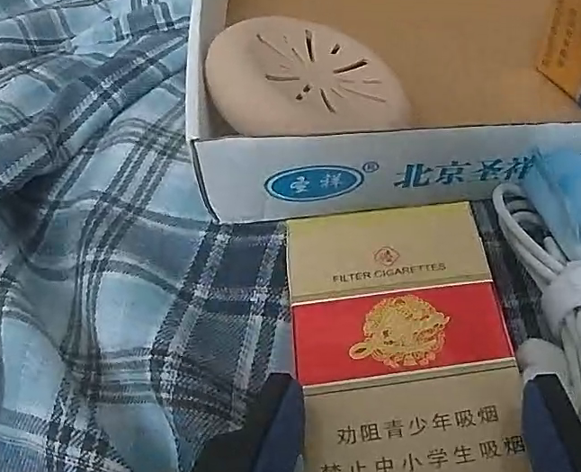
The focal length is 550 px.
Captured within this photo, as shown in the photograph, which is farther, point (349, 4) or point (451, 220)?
point (349, 4)

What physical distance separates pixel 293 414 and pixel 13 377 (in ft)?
0.278

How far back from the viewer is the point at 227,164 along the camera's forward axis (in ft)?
0.545

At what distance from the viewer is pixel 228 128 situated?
181 mm

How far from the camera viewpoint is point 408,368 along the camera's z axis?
126 millimetres

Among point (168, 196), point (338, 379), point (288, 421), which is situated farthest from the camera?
point (168, 196)

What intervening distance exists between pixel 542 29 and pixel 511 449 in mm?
242

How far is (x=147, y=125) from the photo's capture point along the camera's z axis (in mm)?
224

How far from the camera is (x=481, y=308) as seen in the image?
0.133 meters

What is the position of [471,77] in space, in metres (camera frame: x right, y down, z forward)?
(0.081, -0.074, 0.237)

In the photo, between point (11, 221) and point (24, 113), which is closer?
point (11, 221)

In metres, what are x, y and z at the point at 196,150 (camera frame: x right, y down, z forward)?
(-0.028, -0.025, 0.161)

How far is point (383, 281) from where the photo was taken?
0.470 feet

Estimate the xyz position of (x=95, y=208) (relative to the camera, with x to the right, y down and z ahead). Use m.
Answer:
(-0.072, -0.010, 0.194)

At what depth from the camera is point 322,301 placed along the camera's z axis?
14.3 cm

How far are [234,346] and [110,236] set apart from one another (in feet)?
0.196

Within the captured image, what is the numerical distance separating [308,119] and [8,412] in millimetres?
127

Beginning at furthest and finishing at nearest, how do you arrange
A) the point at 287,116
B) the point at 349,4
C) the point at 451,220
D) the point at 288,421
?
the point at 349,4, the point at 287,116, the point at 451,220, the point at 288,421

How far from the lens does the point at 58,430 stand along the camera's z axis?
129 millimetres

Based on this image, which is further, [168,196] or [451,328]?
[168,196]

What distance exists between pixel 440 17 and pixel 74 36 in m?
0.207

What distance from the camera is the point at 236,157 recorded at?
0.164 m

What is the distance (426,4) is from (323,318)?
8.41 inches
